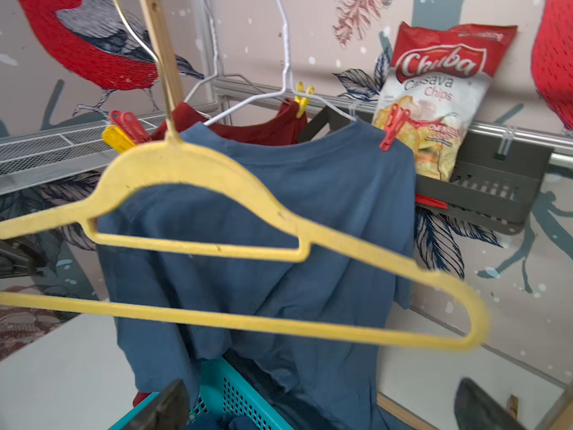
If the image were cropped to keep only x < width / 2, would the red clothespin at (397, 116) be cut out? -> yes
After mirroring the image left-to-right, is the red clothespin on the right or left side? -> left
